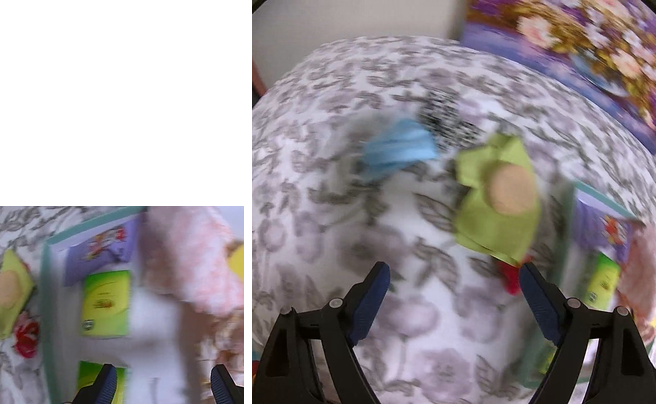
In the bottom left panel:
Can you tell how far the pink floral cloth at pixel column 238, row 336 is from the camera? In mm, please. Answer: 118
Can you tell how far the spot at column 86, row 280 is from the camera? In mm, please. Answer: 209
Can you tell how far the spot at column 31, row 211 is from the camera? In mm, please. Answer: 317
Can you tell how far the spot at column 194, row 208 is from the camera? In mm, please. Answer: 137
